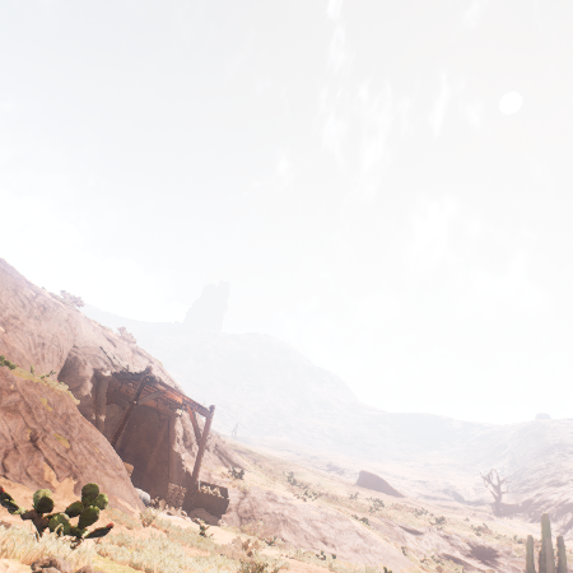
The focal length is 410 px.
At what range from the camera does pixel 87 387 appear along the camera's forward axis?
16.2 metres

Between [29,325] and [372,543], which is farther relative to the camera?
[372,543]

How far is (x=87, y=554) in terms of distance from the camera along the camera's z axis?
3.15 meters

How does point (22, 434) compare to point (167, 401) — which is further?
point (167, 401)

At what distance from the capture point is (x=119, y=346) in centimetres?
2160

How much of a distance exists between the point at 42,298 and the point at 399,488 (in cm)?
6765

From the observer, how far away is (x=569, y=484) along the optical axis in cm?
5907

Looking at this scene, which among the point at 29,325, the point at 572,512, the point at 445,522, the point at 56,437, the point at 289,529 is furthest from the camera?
the point at 572,512

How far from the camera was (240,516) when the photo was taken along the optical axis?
17807mm

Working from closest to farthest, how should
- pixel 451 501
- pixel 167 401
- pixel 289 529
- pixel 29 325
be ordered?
pixel 29 325, pixel 289 529, pixel 167 401, pixel 451 501

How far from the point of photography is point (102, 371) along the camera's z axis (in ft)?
57.0

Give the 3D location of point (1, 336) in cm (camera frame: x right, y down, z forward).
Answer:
(-982, 177, 1373)

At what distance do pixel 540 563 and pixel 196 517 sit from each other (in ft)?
56.0

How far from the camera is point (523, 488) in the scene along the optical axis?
6471 centimetres

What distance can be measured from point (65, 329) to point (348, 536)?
15468mm

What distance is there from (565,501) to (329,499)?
45811mm

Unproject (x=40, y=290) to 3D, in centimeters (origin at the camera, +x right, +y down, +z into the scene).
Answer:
(-1188, 27, 1928)

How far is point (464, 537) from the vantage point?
27.7 m

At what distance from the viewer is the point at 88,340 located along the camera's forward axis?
1932 centimetres

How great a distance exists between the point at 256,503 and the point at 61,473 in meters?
12.5

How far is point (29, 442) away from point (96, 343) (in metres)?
12.1

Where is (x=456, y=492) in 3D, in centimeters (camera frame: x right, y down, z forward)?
(2802, 3425, 6727)
